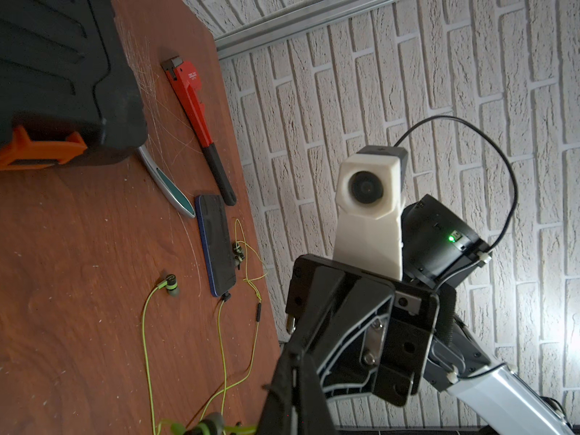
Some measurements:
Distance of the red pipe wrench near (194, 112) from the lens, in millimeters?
364 mm
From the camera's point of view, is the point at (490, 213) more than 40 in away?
no
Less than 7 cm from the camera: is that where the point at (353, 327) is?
no
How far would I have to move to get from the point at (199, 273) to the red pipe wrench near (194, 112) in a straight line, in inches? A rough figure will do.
9 in
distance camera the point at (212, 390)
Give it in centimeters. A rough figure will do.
32 cm
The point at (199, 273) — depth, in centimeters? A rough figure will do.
34 cm
